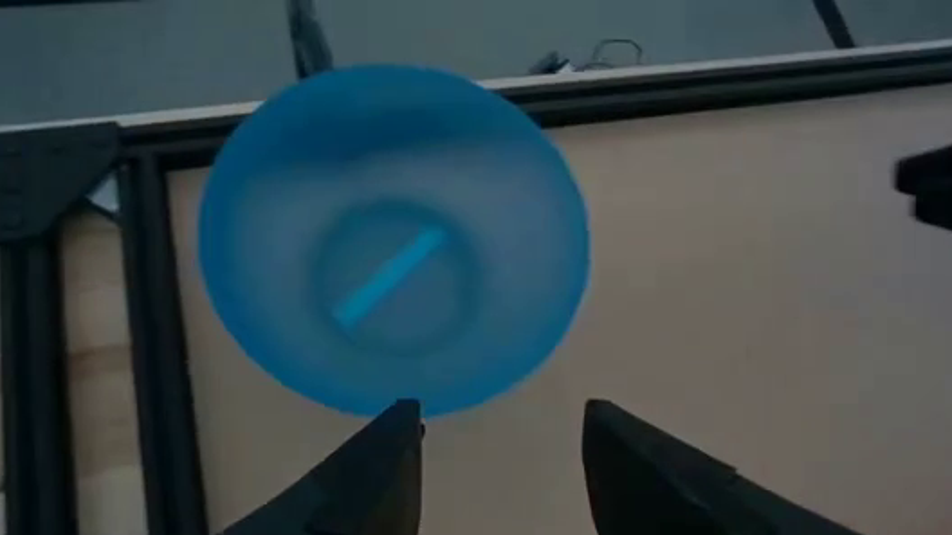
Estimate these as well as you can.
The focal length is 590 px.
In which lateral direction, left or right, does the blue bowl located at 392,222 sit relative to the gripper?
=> left
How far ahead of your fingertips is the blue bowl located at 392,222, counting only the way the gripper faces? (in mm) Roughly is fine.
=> 239 mm
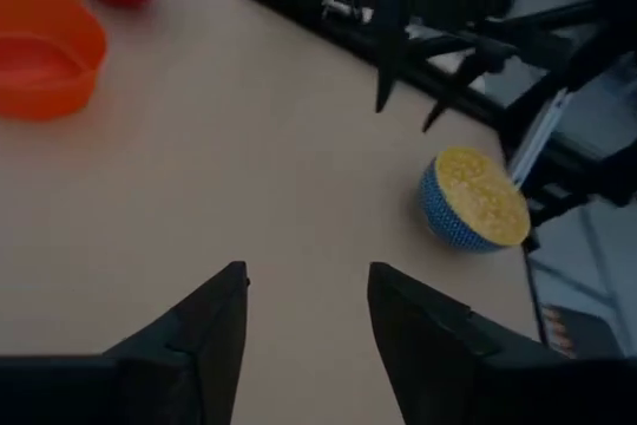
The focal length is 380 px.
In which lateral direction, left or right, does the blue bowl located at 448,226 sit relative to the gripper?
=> right
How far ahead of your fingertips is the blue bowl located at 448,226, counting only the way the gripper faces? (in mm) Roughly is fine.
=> 256 mm
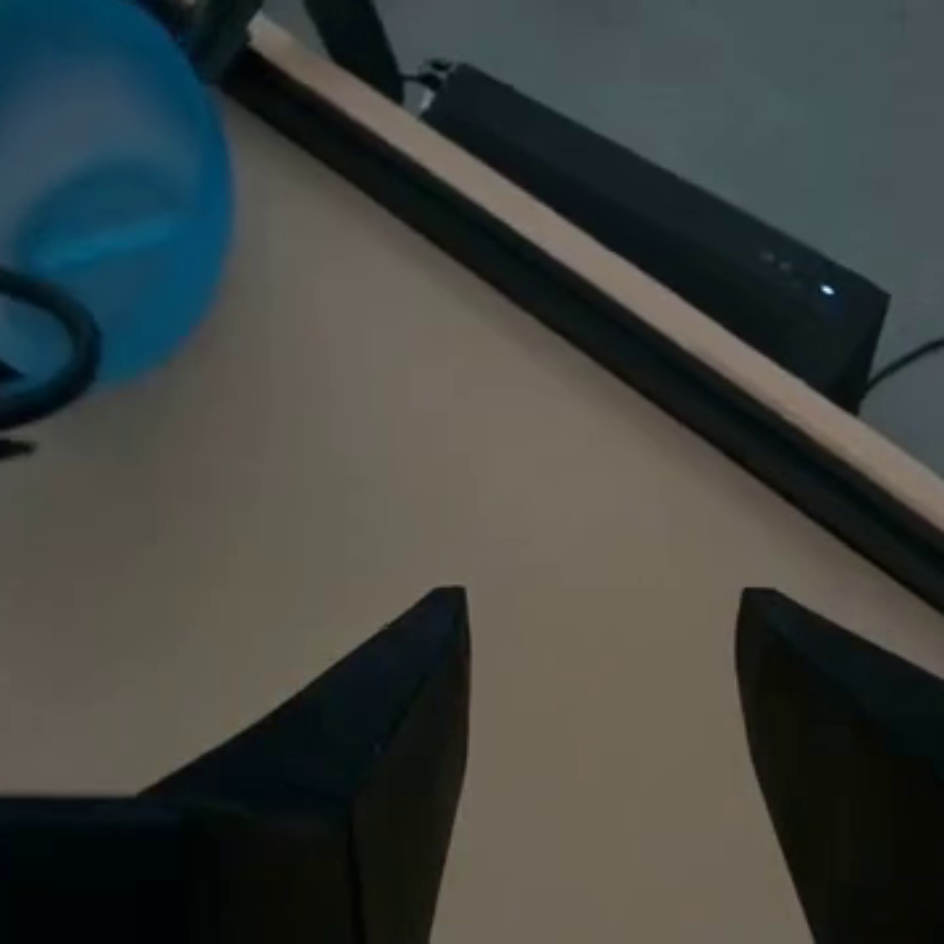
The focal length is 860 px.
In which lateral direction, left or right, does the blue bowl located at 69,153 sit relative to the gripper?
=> left
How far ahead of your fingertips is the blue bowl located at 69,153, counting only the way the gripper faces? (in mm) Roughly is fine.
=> 330 mm
